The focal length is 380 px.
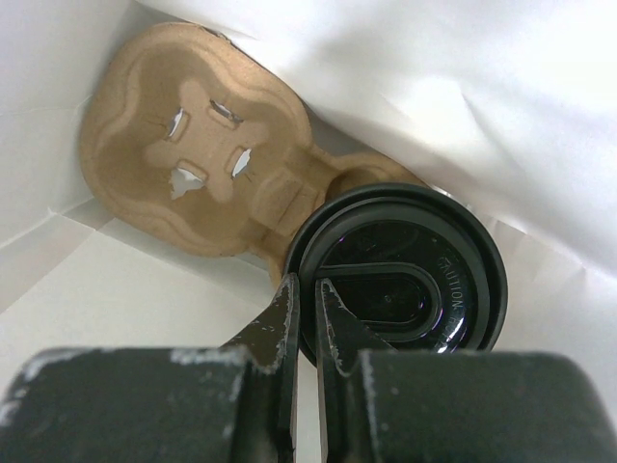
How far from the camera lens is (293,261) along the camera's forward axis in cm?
16.8

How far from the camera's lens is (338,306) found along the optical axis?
110 mm

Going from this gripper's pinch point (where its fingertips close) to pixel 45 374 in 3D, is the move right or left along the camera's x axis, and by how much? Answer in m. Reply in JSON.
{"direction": "left", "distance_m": 0.022}

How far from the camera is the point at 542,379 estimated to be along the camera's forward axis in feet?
0.107

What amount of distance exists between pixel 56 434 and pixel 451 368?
0.109 ft

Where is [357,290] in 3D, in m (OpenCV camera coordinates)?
(0.020, 0.024, 0.167)

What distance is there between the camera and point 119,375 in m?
0.033

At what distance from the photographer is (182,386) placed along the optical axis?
33 mm

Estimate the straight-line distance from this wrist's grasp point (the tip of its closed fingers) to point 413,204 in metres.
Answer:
0.058

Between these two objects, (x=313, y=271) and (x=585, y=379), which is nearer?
(x=585, y=379)

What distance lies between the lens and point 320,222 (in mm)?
165

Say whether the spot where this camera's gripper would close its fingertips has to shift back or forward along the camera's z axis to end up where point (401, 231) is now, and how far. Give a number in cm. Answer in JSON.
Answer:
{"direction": "forward", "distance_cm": 2.0}

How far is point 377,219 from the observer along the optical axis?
0.164 m

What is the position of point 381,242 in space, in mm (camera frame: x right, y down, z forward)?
(31, 3, 170)

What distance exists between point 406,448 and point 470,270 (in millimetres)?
151

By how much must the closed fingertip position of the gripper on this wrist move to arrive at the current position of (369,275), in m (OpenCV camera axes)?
(0.027, -0.002, 0.016)

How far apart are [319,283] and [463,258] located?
0.072m

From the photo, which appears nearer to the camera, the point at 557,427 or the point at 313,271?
the point at 557,427

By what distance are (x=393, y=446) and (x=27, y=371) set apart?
0.033 m

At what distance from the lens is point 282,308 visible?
108mm

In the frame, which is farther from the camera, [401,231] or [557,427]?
[401,231]

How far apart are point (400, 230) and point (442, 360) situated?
13.9 cm

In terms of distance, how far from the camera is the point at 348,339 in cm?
8.6

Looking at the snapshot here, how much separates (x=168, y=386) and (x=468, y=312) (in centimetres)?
16.2

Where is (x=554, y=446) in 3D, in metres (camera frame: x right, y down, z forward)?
(0.019, 0.016, 0.029)
